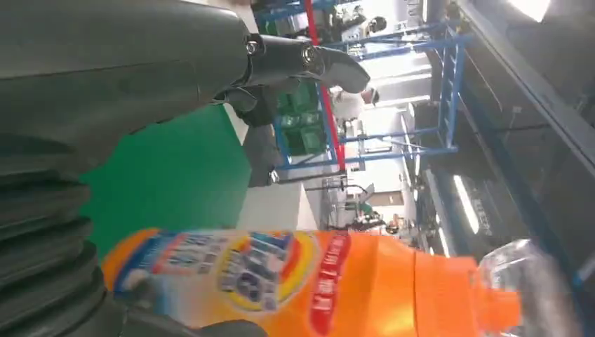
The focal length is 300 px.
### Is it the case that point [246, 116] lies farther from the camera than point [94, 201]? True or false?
true

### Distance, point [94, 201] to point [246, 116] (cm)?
about 59.5 centimeters

